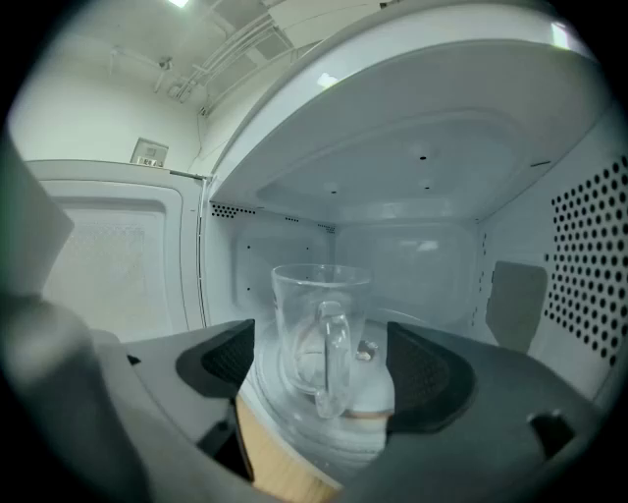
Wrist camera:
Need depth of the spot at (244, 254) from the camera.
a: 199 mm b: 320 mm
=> a: 199 mm
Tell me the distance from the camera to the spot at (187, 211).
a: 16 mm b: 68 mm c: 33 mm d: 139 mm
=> d: 139 mm
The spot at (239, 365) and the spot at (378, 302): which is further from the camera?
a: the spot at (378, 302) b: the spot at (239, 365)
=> a: the spot at (378, 302)
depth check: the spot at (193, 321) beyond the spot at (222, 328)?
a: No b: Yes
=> b: Yes
